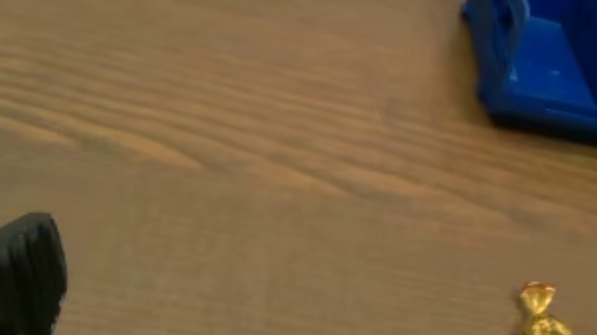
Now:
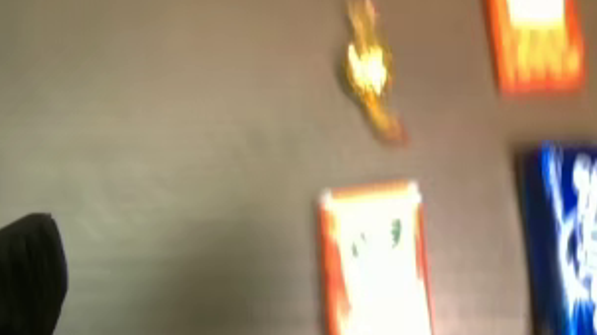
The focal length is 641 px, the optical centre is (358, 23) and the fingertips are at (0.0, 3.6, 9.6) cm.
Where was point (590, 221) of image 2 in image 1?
out of view
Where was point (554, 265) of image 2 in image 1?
out of view
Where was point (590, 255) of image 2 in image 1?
out of view
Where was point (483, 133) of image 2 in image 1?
out of view
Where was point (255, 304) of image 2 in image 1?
out of view
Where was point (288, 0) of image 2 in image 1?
[464, 277]
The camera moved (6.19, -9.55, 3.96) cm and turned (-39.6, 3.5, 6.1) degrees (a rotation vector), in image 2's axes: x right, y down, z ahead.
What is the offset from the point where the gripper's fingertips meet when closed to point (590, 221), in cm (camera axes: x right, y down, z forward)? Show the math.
Match in image 1: out of view, so can't triangulate
Estimated depth ≈ 24.9 cm
Right of the camera = (x - centre x) × depth / focal length = (590 - 358) × 24.9 / 641 = 9.0 cm
Down from the camera = (y - centre y) × depth / focal length = (221 - 23) × 24.9 / 641 = 7.7 cm
From the fingertips = (right, down, depth) - fingertips = (9.0, 7.7, 24.9) - (0.0, 3.6, 9.6) = (9.0, 4.1, 15.3) cm
Would the fingertips close on that exact spot? no
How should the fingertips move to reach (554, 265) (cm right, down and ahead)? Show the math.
Match in image 1: out of view, so can't triangulate
Estimated depth ≈ 24.2 cm
Right of the camera = (x - centre x) × depth / focal length = (554 - 358) × 24.2 / 641 = 7.4 cm
Down from the camera = (y - centre y) × depth / focal length = (265 - 23) × 24.2 / 641 = 9.1 cm
From the fingertips = (right, down, depth) - fingertips = (7.4, 9.1, 24.2) - (0.0, 3.6, 9.6) = (7.4, 5.5, 14.6) cm
Would the fingertips close on that exact spot? no
